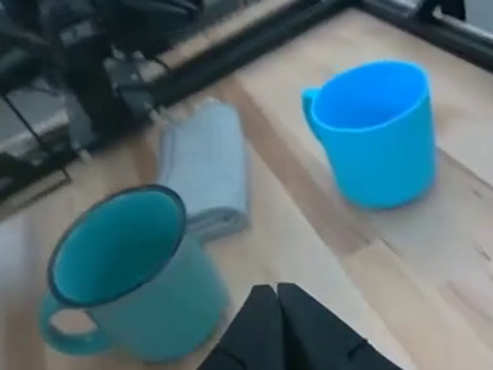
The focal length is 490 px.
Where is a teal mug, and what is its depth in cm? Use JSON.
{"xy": [137, 237], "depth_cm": 41.1}
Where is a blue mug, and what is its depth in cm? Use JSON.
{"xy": [370, 107], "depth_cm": 40.6}
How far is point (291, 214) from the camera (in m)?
0.439
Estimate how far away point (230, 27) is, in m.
0.736
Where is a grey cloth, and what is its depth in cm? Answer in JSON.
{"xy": [204, 159], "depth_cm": 51.3}
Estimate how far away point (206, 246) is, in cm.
45.6
